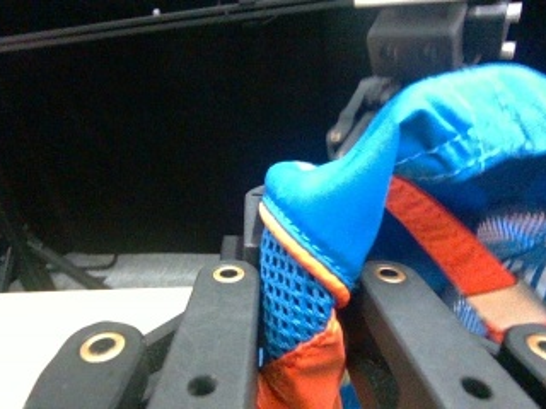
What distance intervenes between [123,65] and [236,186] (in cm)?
56.2

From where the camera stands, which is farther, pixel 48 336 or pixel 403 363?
pixel 48 336

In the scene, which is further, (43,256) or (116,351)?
(43,256)

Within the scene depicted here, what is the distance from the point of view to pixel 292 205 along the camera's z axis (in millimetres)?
75

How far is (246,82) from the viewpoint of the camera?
1189 millimetres

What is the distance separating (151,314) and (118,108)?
0.997 meters

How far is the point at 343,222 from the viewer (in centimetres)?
7.0

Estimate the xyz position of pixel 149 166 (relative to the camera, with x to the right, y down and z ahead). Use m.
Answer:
(-0.467, -0.144, 1.370)

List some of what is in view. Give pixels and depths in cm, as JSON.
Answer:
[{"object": "garment", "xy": [487, 161], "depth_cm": 7.6}]

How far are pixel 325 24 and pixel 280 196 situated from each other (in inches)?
44.95

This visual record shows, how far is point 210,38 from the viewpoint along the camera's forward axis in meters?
1.139

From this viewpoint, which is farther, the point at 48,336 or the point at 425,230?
the point at 48,336

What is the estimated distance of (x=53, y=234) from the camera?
59.69 inches

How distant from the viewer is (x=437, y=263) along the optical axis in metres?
0.100

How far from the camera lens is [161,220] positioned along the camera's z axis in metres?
1.490

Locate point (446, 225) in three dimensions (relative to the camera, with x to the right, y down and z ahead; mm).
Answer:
(45, 6, 100)

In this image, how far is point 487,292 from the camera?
0.099 m

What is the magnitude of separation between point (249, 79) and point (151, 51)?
1.098 ft
